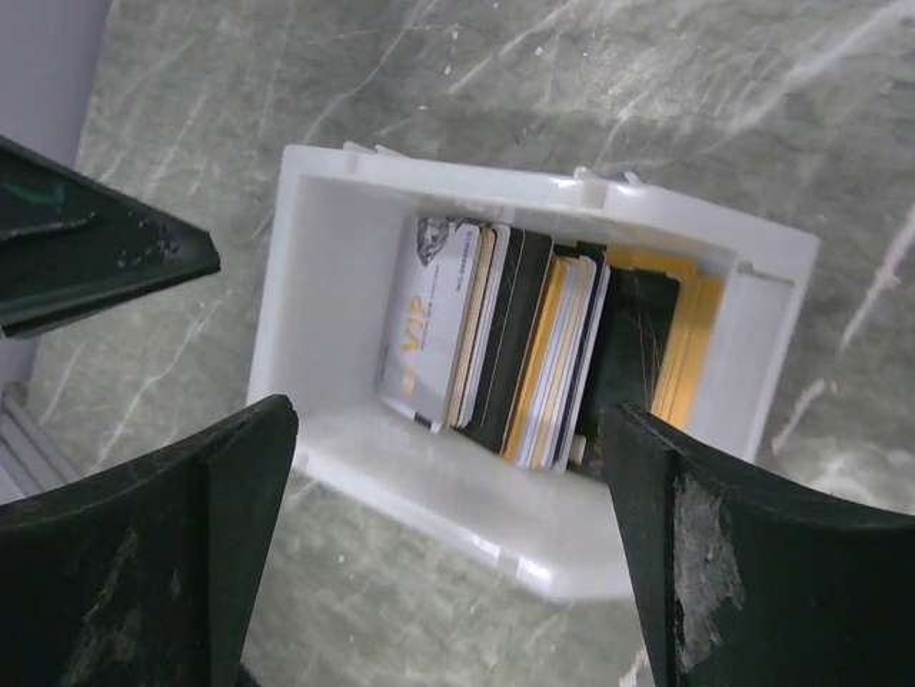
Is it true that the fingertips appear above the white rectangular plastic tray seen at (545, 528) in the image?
Yes.

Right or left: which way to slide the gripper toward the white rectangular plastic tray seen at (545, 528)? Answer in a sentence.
Relative to the end effector, the white rectangular plastic tray seen at (545, 528) falls on the right.

